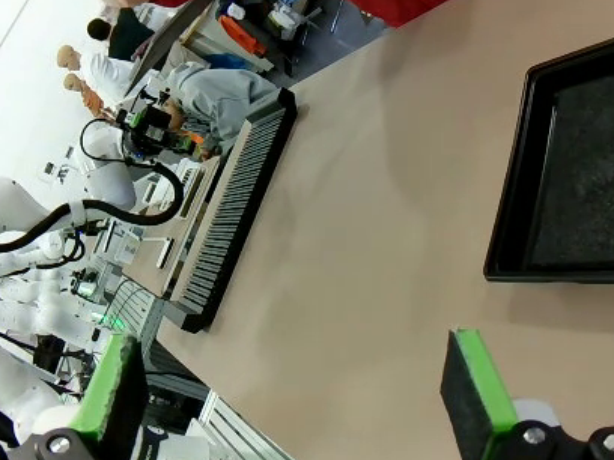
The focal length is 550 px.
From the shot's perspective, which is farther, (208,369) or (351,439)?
(208,369)

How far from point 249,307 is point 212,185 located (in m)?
1.26

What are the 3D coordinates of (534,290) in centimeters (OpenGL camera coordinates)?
(16.8, -4.7, -37.5)

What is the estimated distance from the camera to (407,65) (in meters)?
0.69

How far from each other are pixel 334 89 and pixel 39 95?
194.27 inches

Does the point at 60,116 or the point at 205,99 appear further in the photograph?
the point at 60,116

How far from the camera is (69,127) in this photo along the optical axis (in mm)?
5004

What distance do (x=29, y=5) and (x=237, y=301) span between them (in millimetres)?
5333

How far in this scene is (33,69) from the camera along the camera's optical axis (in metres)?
4.80

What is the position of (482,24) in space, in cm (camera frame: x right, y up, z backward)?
(20.5, 23.3, -57.0)

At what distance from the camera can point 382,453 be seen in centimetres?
43.9

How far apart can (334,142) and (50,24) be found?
17.264ft

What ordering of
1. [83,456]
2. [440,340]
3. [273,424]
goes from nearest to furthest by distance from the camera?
[83,456], [440,340], [273,424]

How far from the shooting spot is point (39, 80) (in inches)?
190.41

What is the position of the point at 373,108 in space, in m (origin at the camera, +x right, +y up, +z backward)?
(0.093, 0.165, -0.727)

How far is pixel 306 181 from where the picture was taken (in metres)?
0.83

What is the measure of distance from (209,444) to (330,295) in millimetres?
607

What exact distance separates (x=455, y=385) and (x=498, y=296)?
0.30 meters

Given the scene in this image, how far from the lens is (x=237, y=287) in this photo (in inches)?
35.27

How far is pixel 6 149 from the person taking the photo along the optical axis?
4684 mm

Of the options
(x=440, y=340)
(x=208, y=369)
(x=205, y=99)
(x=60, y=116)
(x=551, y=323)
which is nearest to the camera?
(x=551, y=323)

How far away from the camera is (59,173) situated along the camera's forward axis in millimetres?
4254

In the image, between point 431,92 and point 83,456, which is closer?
point 83,456
